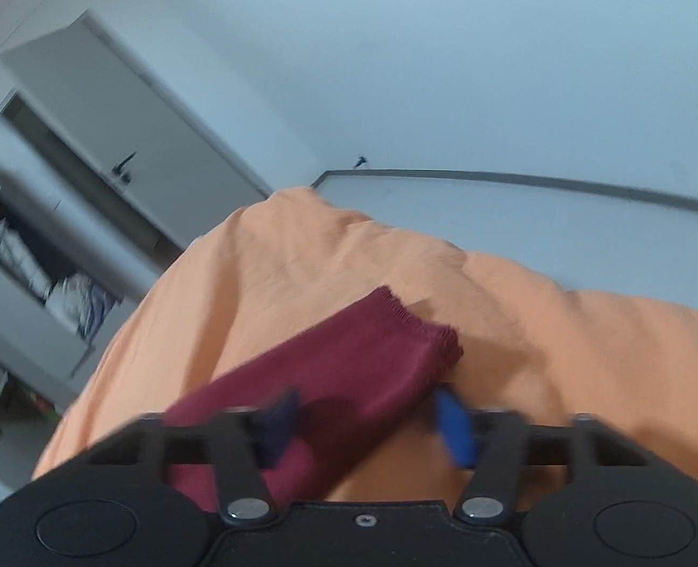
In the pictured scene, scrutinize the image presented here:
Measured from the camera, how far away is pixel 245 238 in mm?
432

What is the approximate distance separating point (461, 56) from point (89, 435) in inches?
48.75

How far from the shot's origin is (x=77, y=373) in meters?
2.299

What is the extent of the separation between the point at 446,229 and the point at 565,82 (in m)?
0.708

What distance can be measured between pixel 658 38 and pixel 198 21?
7.598 feet

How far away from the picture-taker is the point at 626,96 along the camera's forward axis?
69.7 centimetres

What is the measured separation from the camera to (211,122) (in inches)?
93.80

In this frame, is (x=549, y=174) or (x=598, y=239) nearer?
(x=598, y=239)

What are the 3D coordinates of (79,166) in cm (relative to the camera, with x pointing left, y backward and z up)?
(185.1, -219.3, 81.3)

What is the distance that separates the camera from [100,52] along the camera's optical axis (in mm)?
1851

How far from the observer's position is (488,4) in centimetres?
77.5

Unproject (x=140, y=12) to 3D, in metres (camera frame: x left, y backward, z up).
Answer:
(1.396, -1.919, 1.808)

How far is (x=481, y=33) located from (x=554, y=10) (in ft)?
0.830

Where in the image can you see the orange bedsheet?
(602, 357)

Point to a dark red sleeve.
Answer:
(340, 373)

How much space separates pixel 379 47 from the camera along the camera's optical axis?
122.5 centimetres

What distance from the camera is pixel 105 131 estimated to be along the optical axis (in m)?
1.725

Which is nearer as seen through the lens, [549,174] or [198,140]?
[549,174]

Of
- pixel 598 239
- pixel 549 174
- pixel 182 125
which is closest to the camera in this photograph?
pixel 598 239
